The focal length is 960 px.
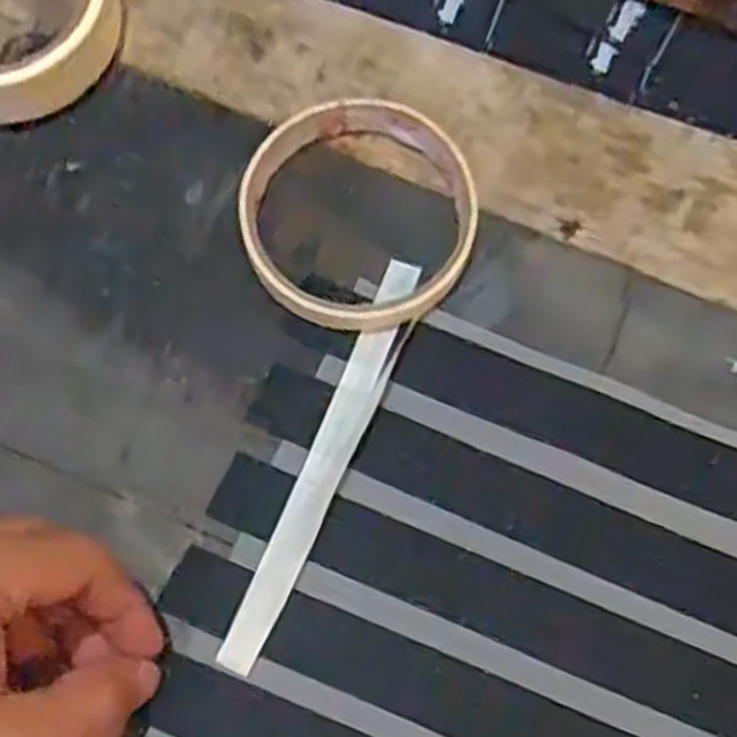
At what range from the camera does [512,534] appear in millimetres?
350

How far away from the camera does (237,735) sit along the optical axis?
0.300 m

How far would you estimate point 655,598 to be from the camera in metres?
0.341

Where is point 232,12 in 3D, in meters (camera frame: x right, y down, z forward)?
(-0.053, -0.135, 0.403)

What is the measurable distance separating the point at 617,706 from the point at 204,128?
265mm

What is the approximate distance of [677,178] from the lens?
0.384 m

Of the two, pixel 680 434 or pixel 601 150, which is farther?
pixel 601 150

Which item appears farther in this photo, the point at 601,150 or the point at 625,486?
the point at 601,150

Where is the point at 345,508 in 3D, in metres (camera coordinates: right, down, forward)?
(-0.008, 0.051, 0.339)

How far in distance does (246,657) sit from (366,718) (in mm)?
45

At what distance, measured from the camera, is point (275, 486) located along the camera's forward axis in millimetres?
334

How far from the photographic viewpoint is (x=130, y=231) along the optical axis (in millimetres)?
368

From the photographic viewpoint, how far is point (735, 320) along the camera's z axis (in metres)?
0.364

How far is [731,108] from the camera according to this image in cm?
39.2

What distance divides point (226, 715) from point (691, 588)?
0.171 meters

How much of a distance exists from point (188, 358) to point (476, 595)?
0.135 meters

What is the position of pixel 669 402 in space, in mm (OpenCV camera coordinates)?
(109, 14, 353)

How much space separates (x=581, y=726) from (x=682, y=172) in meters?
0.213

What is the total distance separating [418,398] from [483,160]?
9.8 cm

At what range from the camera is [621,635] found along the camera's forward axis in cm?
33.8
